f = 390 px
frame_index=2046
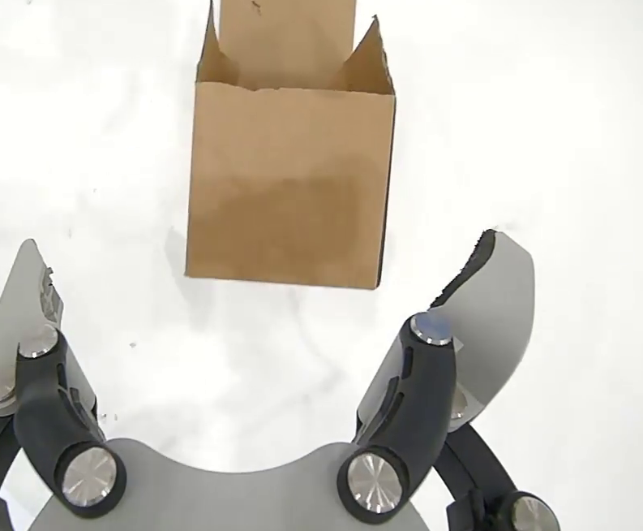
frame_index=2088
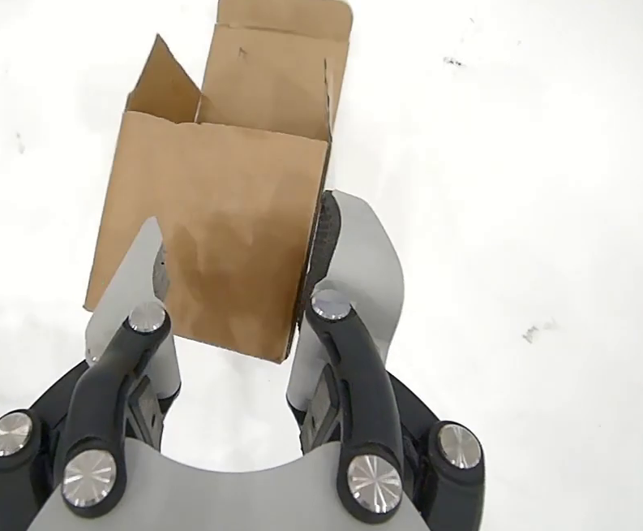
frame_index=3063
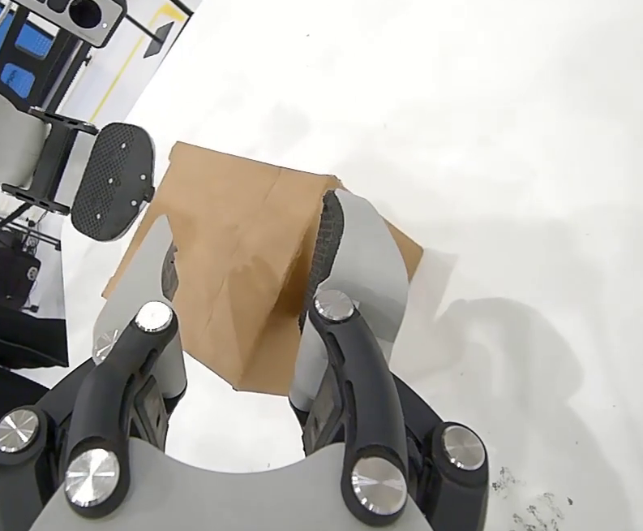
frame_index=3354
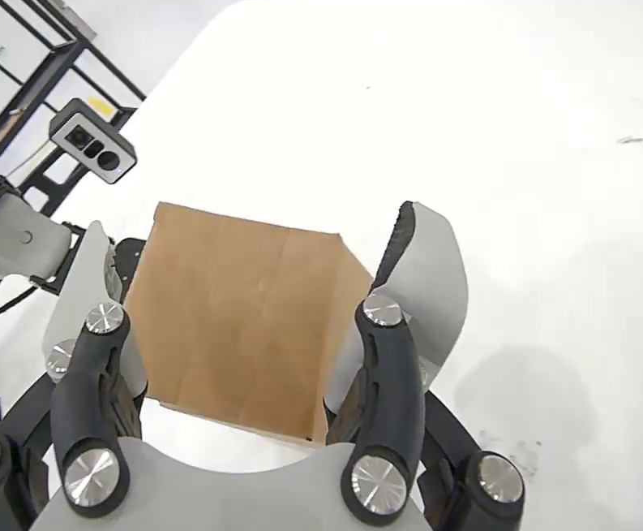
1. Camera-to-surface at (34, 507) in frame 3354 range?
The camera is 6.4 centimeters from the surface at (34, 507) in frame 3354.
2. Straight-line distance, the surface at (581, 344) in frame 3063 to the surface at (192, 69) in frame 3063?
That's roughly 44.7 centimeters.
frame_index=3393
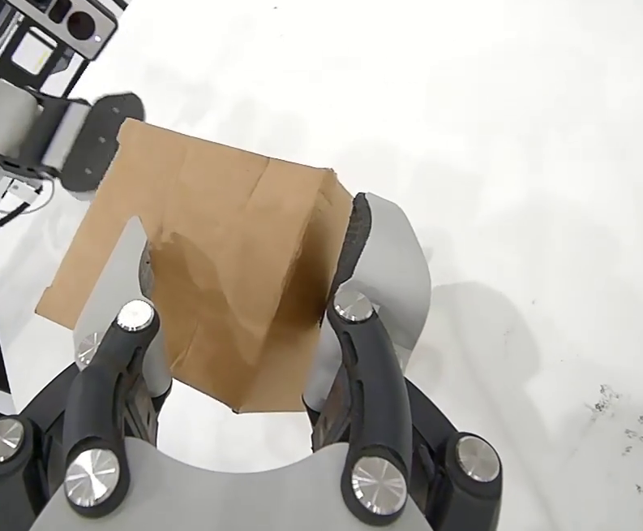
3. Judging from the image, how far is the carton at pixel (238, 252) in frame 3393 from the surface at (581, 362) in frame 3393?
Just about 12.7 centimeters.
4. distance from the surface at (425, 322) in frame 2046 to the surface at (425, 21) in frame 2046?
I'd say 21.7 centimeters.
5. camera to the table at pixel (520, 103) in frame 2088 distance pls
That's 23.1 centimeters.
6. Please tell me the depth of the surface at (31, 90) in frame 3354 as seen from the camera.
Its depth is about 107.4 centimeters.
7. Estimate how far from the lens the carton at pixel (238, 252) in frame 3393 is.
It's 10.7 centimeters away.
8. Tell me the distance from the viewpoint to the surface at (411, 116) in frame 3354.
It's about 28.4 centimeters away.
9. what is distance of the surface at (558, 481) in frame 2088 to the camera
I'd say 25.2 centimeters.
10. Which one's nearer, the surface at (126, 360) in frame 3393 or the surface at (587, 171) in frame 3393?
the surface at (126, 360) in frame 3393
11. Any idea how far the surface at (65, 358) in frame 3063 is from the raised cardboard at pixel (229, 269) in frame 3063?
About 97.2 centimeters, straight-line.
